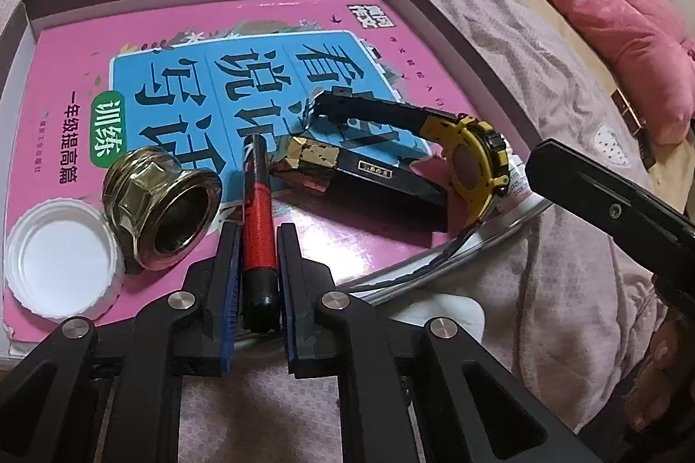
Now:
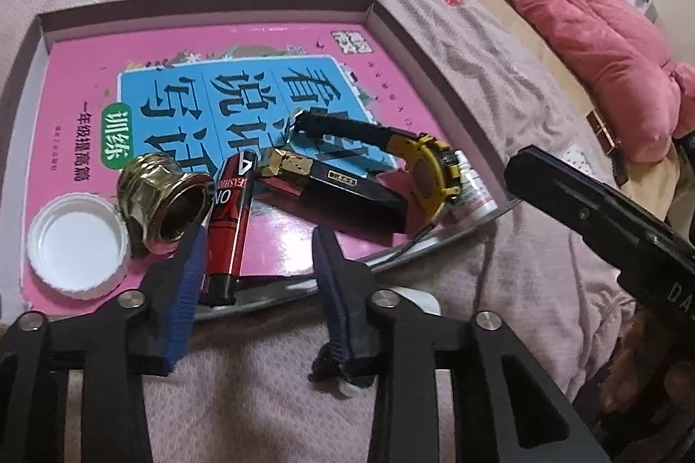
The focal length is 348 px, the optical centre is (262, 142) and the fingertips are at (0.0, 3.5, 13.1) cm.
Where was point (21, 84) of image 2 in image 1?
[3, 76]
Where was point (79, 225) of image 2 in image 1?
[64, 236]
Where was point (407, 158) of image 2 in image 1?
[444, 143]
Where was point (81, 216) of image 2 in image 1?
[66, 225]
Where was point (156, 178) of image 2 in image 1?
[147, 179]
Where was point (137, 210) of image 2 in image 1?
[125, 218]
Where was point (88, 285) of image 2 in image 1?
[75, 308]
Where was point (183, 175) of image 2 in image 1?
[182, 173]
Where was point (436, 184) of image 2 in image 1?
[482, 173]
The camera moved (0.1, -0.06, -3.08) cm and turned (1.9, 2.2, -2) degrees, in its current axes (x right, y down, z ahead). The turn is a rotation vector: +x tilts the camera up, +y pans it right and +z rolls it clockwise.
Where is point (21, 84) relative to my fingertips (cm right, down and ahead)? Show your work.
In image 1: (3, 76)
Lens distortion: too large to triangulate
Estimated depth ≈ 19.0 cm
Right of the camera ≈ -16.1 cm
Down from the camera ≈ -3.9 cm
From the fingertips = (right, down, depth) - fingertips = (-16.1, -3.9, 19.0) - (0.0, 3.5, 13.1) = (-16.1, -7.4, 5.9) cm
Would the fingertips close on that exact spot? no
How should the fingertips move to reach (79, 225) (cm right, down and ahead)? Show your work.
In image 1: (64, 236)
Lens distortion: too large to triangulate
Estimated depth ≈ 14.9 cm
Right of the camera ≈ -8.9 cm
Down from the camera ≈ 4.0 cm
From the fingertips = (right, down, depth) - fingertips = (-8.9, 4.0, 14.9) - (0.0, 3.5, 13.1) = (-8.9, 0.5, 1.8) cm
Would the fingertips close on that exact spot? no
